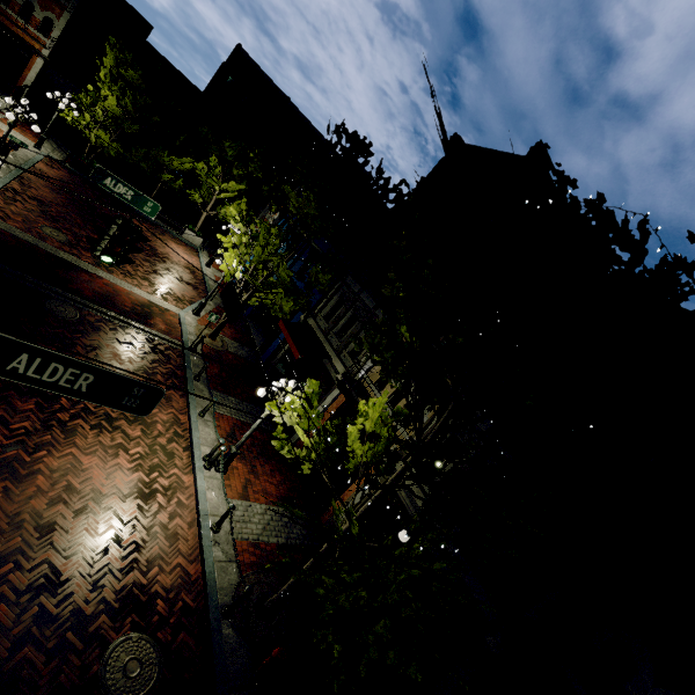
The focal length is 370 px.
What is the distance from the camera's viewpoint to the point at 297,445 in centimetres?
1536

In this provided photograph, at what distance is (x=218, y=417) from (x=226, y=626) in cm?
678

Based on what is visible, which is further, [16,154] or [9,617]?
[16,154]

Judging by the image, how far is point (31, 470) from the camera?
312 inches

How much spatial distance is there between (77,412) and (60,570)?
4093 millimetres

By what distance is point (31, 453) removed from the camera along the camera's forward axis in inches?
323

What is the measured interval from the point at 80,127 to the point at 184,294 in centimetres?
1266

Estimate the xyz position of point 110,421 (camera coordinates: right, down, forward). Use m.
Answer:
(-6.45, 2.00, 10.29)

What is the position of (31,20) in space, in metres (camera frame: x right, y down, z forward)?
(-19.17, -19.87, 22.60)

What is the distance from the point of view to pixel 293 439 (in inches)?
607

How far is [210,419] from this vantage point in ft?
42.7

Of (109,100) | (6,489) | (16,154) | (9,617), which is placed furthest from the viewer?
(109,100)

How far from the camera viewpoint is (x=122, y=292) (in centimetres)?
1592

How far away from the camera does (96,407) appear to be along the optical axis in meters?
10.3

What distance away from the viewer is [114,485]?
350 inches

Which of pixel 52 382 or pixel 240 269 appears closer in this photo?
pixel 52 382

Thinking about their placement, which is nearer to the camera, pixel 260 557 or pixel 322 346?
pixel 260 557

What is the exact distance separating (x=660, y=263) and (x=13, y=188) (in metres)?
22.9

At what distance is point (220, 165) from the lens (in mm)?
25221

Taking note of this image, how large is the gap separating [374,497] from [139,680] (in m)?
4.97

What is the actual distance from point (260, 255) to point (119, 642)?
508 inches

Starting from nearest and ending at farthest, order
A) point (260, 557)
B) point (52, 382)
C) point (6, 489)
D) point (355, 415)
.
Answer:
point (52, 382), point (6, 489), point (260, 557), point (355, 415)

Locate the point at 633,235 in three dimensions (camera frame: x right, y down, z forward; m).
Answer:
(2.93, -1.15, 3.72)
